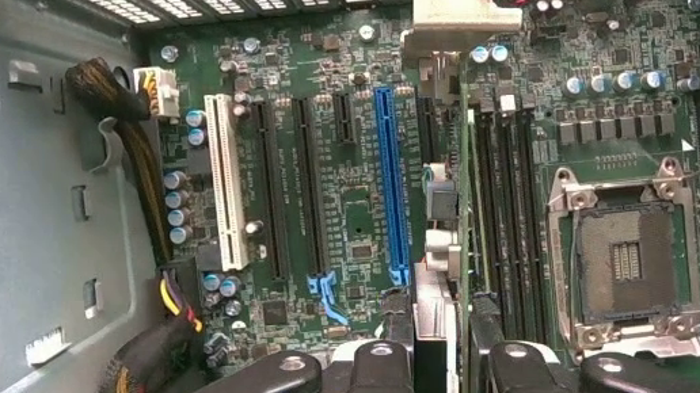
1. Would you mind estimating how wide the square processor socket located at <623, 240> is? (in inches) No need to be exact. Don't use digits.
Two inches.
2. Distance of the square processor socket located at <623, 240> from the lens? (in inches) No need to be exact. Don't use digits.
Eleven inches.
